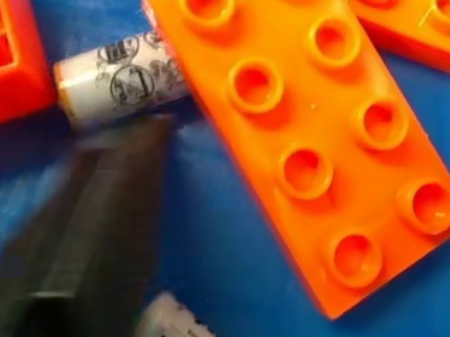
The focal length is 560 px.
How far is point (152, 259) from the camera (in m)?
0.095
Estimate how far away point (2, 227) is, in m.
0.102
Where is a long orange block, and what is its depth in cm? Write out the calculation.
Location: (307, 111)
Opposite edges: (232, 157), (385, 67)
Size in pixels = sqrt((385 - 232)**2 + (157 - 67)**2) = 178 px
Physical size ~ 3.1 cm
Depth = focal length * physical size / size in pixels = 560 * 3.1 / 178 = 9.8 cm
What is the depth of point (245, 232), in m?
0.105
